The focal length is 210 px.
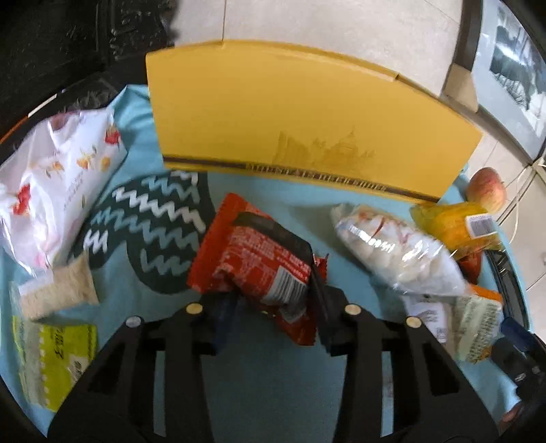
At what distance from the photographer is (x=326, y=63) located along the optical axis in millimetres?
111

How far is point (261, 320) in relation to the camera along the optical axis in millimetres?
118

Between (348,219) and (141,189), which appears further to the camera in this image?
(141,189)

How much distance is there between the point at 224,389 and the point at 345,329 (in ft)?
0.259

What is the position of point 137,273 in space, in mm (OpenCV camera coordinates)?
(-97, 40, 125)

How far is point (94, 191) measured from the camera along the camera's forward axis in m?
0.149

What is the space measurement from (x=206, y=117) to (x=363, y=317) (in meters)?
0.171

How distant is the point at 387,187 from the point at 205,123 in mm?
187

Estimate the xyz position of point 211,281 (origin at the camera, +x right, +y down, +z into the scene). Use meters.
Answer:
(-0.028, 0.029, 0.091)

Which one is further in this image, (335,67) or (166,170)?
(166,170)

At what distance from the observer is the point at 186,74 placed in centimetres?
12.1

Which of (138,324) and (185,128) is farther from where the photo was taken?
(185,128)

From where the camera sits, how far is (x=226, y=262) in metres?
0.090

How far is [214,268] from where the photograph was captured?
0.094 m

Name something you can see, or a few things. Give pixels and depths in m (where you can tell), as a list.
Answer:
- rice cracker (58, 293)
- white puffy bag (58, 177)
- red snack packet (259, 259): 0.097 m
- yellow box (290, 123): 0.152 m
- yellow-green packet (51, 361)

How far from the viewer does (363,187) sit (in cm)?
19.8

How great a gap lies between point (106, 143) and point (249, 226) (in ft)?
0.624

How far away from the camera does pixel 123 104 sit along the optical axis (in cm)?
21.7
